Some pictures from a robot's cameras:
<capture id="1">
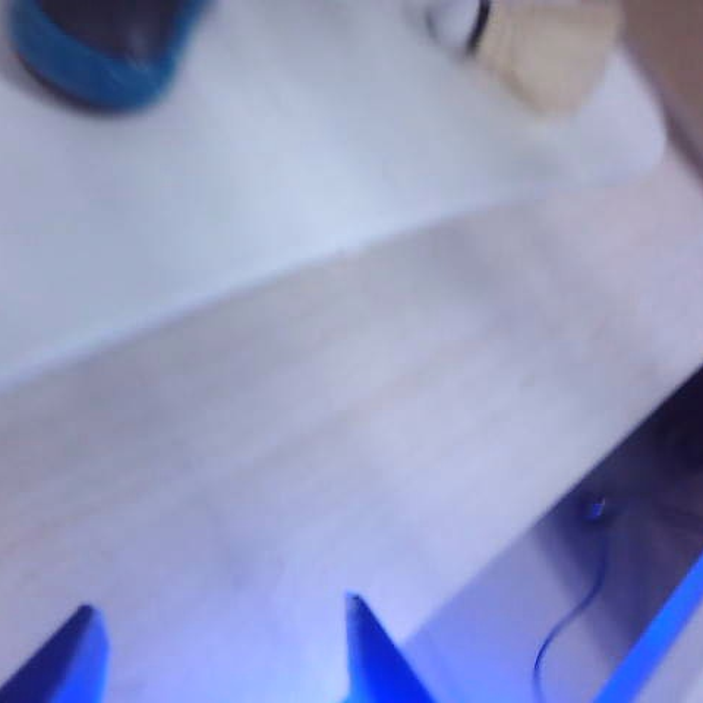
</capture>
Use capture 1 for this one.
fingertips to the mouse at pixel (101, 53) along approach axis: 16.3 cm.
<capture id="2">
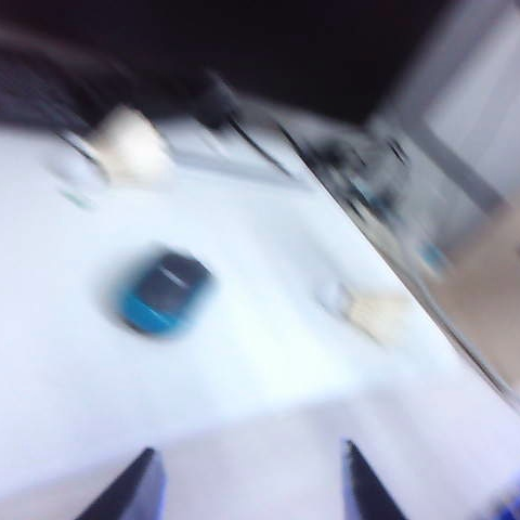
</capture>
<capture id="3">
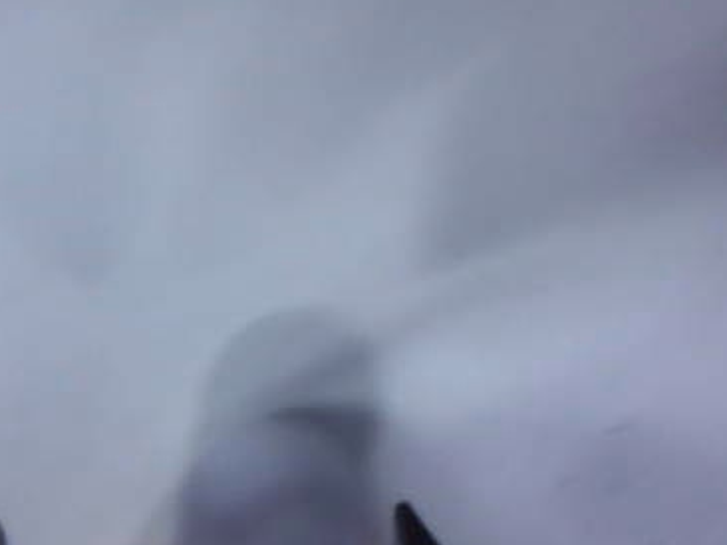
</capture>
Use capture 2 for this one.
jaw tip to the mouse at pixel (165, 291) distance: 26.7 cm.
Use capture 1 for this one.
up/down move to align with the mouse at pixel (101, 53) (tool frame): 6.0 cm up.
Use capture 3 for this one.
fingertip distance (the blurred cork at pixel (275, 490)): 5.1 cm.
